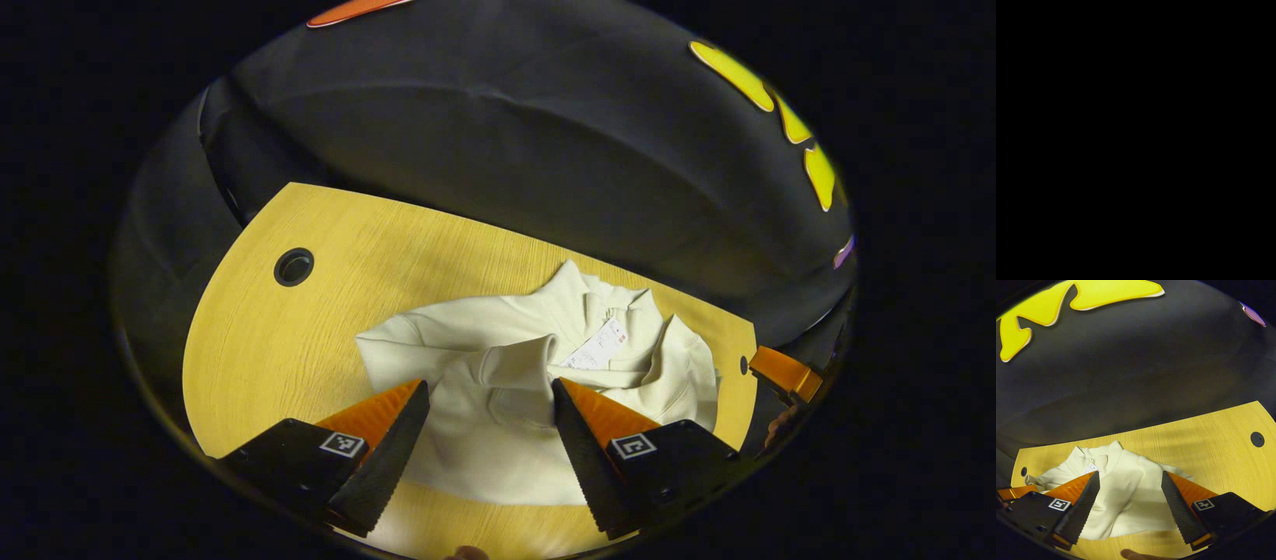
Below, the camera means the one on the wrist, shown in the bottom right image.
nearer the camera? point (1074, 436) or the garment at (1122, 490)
garment at (1122, 490)
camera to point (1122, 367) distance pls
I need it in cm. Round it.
24
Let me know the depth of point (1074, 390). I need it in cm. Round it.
27
